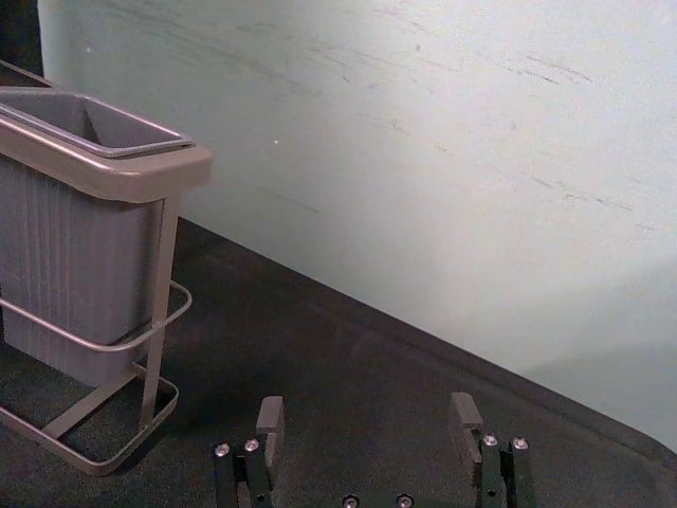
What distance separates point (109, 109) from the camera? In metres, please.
~0.189 metres
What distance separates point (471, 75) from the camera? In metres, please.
~0.593 metres
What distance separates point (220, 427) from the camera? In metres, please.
~0.260 metres
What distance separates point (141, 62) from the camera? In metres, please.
~0.752 metres
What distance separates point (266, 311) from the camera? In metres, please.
~0.374 metres
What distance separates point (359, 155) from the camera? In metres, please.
~0.686 metres
